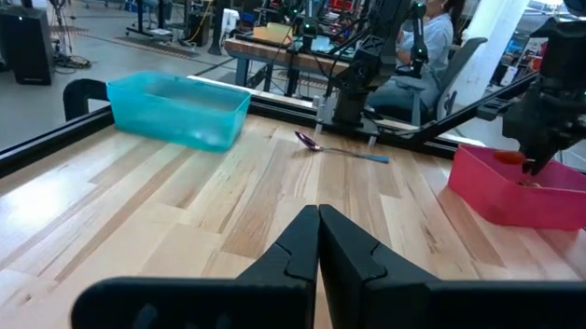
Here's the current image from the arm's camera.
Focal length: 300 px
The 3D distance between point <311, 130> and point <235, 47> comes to 44.2 inches.
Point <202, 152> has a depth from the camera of 17.1 inches.
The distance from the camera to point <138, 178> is 13.8 inches.
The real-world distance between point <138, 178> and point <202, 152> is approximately 4.1 inches.
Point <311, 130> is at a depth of 23.4 inches.
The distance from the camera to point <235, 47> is 60.3 inches.
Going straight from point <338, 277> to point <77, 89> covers 21.5 inches.
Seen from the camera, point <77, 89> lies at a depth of 18.5 inches.
